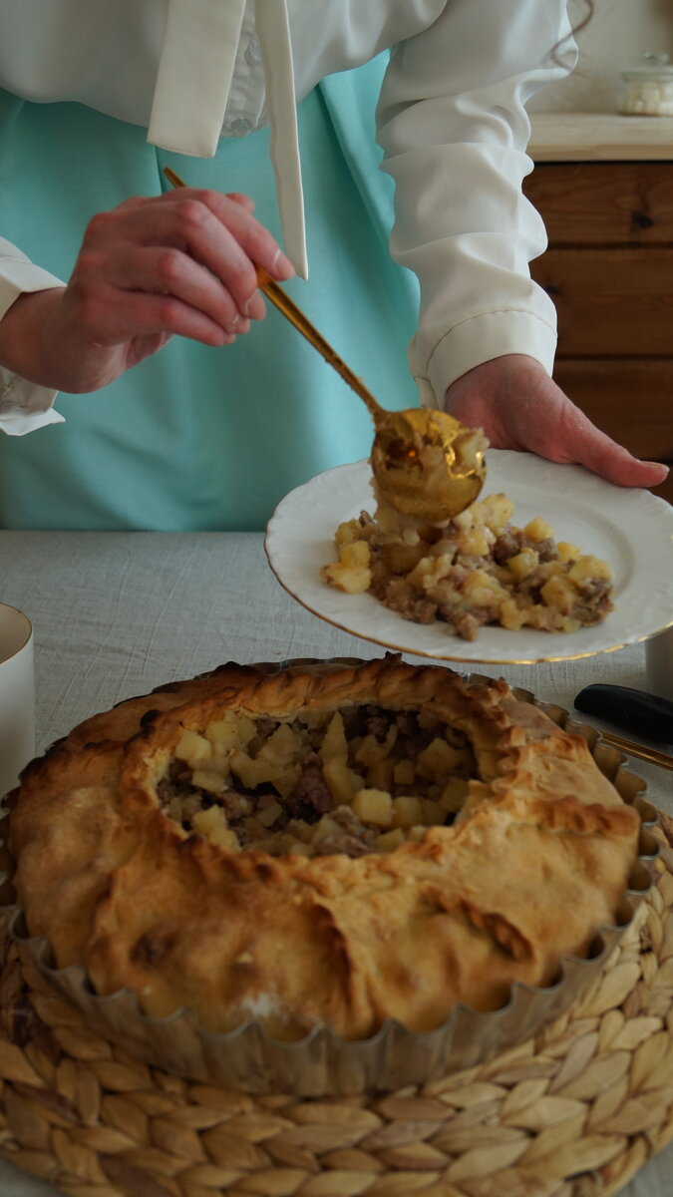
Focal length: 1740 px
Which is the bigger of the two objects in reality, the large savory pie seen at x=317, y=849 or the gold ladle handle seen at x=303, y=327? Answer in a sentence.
Regardless of how they appear in the image, the bigger of the large savory pie seen at x=317, y=849 and the gold ladle handle seen at x=303, y=327 is the large savory pie.
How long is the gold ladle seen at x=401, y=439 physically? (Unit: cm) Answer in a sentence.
The span of the gold ladle seen at x=401, y=439 along its longest direction is 21.0cm.
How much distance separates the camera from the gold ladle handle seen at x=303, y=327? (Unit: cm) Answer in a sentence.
The depth of the gold ladle handle seen at x=303, y=327 is 81.6cm.
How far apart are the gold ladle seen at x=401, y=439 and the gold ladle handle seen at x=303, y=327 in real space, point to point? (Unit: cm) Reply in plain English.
Straight-line distance, the gold ladle seen at x=401, y=439 to the gold ladle handle seen at x=303, y=327: 7.2cm.
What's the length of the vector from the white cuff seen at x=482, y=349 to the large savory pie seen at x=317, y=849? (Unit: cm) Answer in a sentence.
The distance separating the white cuff seen at x=482, y=349 and the large savory pie seen at x=317, y=849 is roughly 39.5cm.
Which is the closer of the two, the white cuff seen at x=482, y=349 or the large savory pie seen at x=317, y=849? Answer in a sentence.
Comparing the white cuff seen at x=482, y=349 and the large savory pie seen at x=317, y=849, the smaller distance from the camera belongs to the large savory pie.
